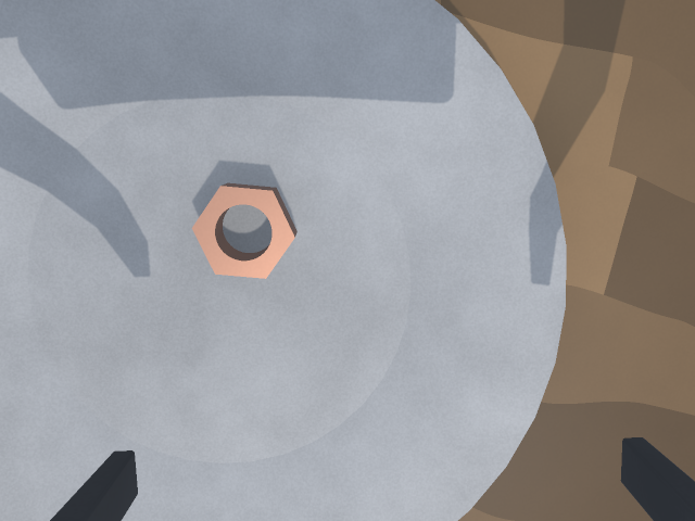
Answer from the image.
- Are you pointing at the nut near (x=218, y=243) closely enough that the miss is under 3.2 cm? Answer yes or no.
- No.
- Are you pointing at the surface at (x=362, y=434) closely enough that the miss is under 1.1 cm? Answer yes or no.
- No.
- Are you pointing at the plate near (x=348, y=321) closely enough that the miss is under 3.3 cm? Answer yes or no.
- Yes.
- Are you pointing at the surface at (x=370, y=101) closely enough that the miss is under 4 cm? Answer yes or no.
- No.
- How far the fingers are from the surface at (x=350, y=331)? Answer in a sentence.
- It's 7.5 cm.
